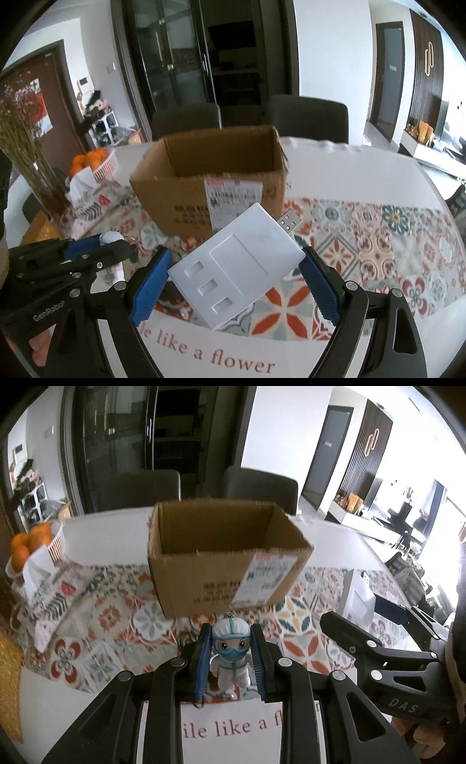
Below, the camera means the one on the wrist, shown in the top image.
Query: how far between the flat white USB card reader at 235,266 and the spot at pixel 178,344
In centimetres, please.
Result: Around 22.5 cm, point to point.
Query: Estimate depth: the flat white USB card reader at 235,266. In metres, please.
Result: It's 0.101 m away.
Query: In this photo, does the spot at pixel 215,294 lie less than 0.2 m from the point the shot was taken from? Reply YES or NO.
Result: YES
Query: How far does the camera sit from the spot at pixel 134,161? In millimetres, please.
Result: The spot at pixel 134,161 sits about 621 mm away.
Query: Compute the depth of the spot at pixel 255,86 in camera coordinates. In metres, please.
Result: The spot at pixel 255,86 sits about 1.519 m away.
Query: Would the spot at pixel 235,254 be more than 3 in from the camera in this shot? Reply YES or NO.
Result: YES
